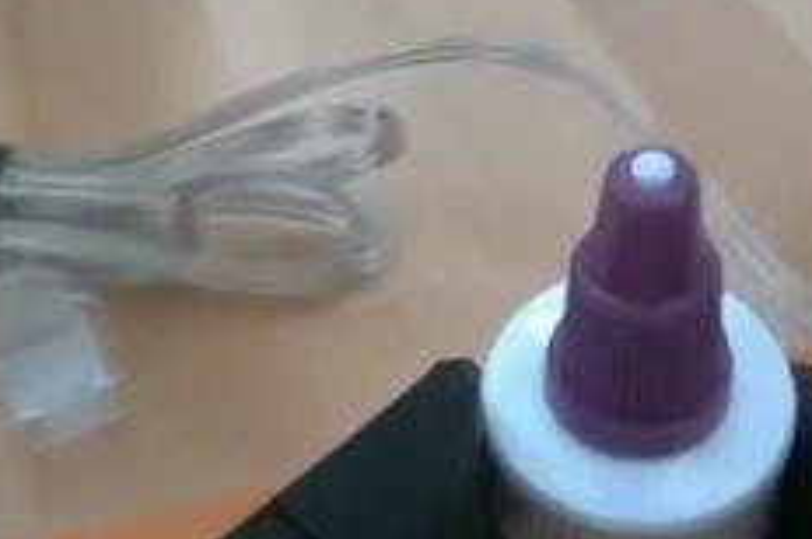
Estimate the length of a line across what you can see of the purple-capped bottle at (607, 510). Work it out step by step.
Physical size ≈ 2.3 cm
Opposite edges: (500, 509), (773, 513)
Size in the image = sqrt((773 - 500)^2 + (513 - 509)^2) = 273 px
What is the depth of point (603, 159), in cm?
27.4
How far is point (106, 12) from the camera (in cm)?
29.6
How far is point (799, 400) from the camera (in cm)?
9.8
